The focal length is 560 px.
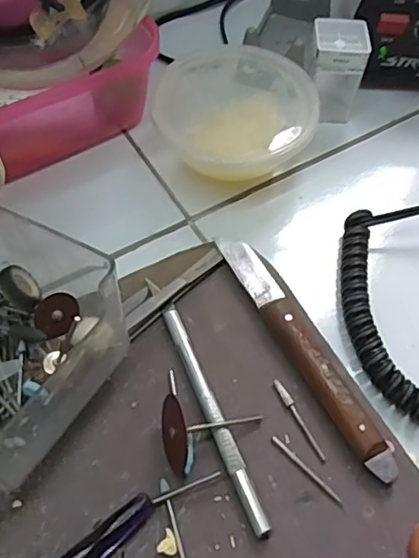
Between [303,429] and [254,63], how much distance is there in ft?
0.774

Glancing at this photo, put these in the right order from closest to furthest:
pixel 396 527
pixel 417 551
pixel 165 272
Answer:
pixel 417 551 → pixel 396 527 → pixel 165 272

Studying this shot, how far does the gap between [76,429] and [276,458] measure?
0.096m

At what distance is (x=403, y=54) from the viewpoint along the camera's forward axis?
377 mm

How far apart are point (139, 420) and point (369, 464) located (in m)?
0.111

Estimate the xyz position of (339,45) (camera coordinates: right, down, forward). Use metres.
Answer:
(0.086, -0.154, 0.352)

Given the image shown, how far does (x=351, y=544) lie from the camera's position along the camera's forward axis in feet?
0.827

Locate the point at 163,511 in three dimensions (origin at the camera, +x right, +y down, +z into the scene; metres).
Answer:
(-0.020, 0.103, 0.256)

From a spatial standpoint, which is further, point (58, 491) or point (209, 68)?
point (209, 68)

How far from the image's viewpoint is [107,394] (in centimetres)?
28.4

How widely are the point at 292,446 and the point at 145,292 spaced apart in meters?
0.112

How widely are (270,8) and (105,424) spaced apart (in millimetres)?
347

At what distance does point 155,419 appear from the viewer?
0.912 feet

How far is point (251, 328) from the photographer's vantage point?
11.87 inches

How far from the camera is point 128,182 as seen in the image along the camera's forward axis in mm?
359

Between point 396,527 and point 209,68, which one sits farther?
point 209,68

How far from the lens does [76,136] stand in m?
0.353

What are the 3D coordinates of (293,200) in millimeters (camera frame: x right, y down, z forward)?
(55, -51, 353)

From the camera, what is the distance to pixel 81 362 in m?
0.269

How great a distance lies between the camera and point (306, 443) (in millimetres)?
272

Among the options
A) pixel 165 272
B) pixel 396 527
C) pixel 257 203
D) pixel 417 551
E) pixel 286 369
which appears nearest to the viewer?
pixel 417 551

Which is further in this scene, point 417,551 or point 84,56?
point 84,56

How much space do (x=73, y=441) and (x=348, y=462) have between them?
0.131 m
